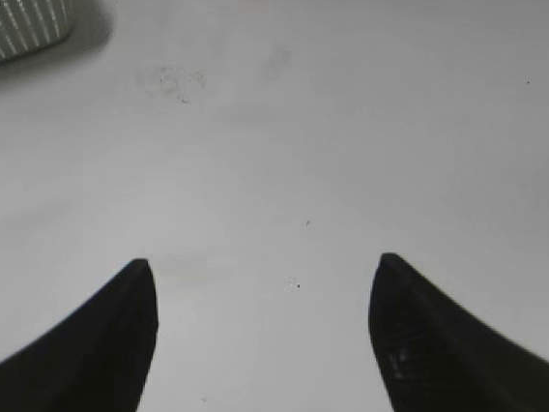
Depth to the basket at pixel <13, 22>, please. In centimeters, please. 39.8 cm.
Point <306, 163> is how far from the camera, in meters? 0.391 m.
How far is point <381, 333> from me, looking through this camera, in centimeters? 11.4 cm.
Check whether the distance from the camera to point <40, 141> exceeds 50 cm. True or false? False.
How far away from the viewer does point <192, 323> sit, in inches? 12.7 in.
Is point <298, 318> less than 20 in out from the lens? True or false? True.
